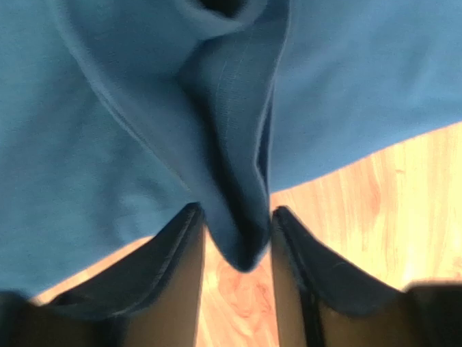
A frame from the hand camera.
Would lining up on the cloth at (82, 73) mean heading right?
No
Would the cloth at (82, 73) remain out ahead of the end effector after it moves 0.02m forward?
Yes
